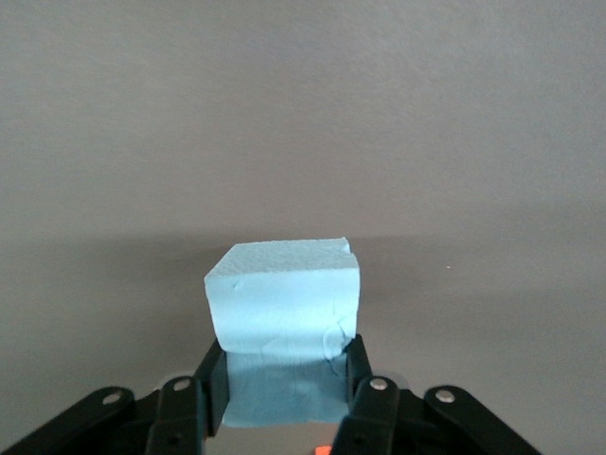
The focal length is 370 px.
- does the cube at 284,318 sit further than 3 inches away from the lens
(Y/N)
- Y
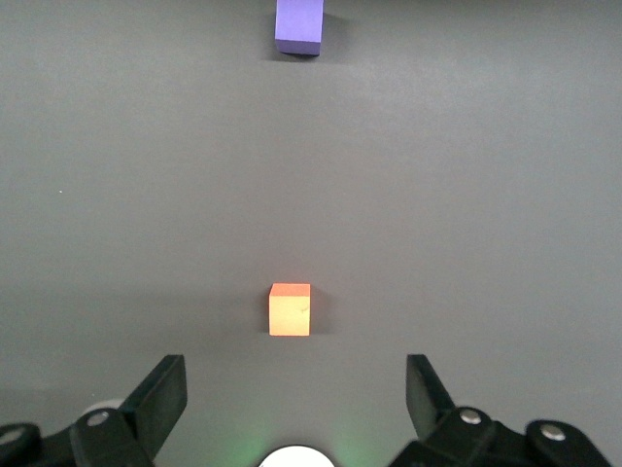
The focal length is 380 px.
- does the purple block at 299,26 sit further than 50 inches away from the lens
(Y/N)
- N
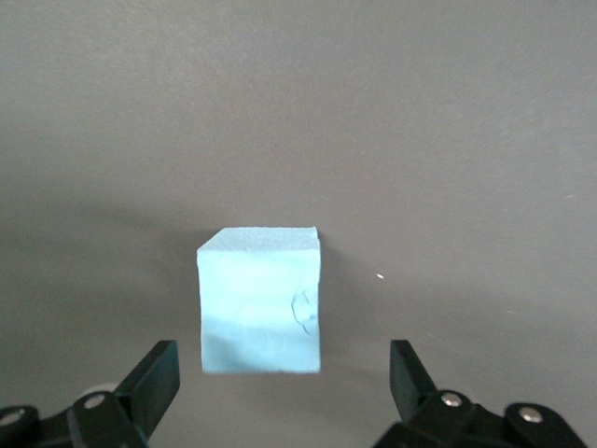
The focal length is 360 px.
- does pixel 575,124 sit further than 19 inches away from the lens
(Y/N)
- N
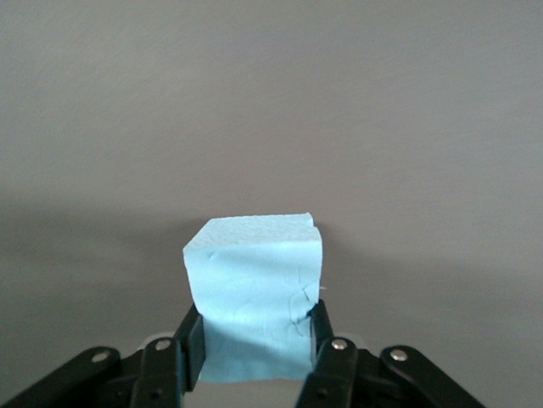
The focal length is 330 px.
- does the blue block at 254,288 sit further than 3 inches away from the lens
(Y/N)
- Y
